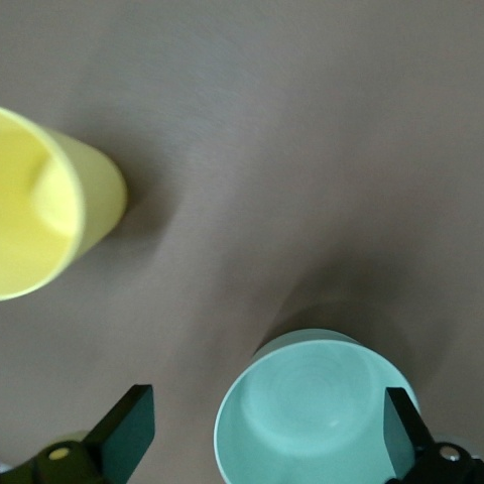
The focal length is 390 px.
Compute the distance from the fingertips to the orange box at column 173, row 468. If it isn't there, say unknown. unknown
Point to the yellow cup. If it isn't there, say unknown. column 25, row 202
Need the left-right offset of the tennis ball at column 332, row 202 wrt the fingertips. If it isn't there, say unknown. unknown
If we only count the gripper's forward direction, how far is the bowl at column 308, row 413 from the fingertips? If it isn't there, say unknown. The axial distance from the jaws to the bowl at column 308, row 413 is 0.08 meters.
